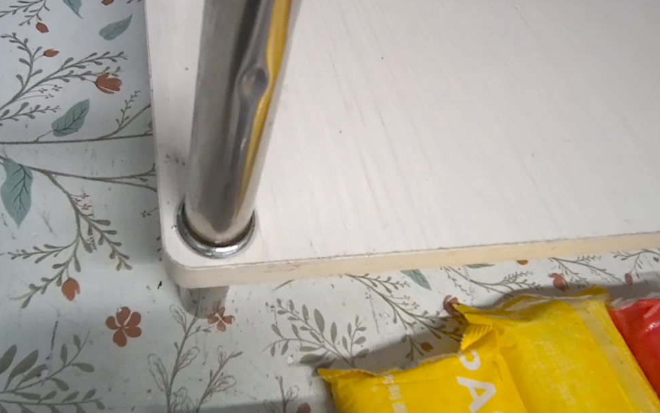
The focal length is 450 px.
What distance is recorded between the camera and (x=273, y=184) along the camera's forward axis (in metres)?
0.186

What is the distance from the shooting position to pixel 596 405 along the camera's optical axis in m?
0.220

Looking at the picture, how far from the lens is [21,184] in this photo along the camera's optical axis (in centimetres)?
21.5

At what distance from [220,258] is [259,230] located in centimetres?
1.9

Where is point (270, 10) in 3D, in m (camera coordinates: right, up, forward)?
(-0.013, 0.037, 0.095)

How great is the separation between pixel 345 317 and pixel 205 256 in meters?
0.101

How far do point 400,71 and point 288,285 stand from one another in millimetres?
120

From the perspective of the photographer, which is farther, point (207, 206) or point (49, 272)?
point (49, 272)

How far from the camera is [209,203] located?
146 mm

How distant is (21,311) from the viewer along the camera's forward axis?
7.20 inches

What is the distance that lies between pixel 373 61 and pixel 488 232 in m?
0.101

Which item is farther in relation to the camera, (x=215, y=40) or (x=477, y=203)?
(x=477, y=203)

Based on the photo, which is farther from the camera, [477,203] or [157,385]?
[477,203]

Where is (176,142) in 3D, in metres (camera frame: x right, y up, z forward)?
(-0.064, 0.024, 0.182)

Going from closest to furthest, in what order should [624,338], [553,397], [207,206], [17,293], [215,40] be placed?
[215,40], [207,206], [17,293], [553,397], [624,338]

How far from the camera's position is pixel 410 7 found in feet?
0.943

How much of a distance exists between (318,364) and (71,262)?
0.129 m

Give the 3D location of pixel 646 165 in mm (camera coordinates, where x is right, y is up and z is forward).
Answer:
(159, 18, 267)

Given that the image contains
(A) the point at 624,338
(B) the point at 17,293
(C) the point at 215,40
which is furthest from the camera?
(A) the point at 624,338

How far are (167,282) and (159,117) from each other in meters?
0.076

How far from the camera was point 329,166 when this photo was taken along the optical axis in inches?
7.90

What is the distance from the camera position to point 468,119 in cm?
24.6

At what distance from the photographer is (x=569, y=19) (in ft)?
1.082
